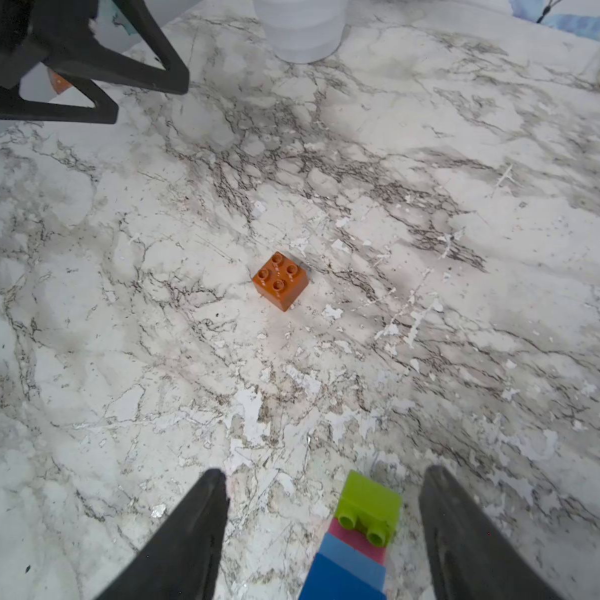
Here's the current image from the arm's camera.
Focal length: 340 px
closest to lens, the orange square brick at (281, 280) or the lime green brick at (368, 507) - The lime green brick
the orange square brick at (281, 280) real width - 3.6cm
distance camera to the blue brick at (338, 580) - 13.8cm
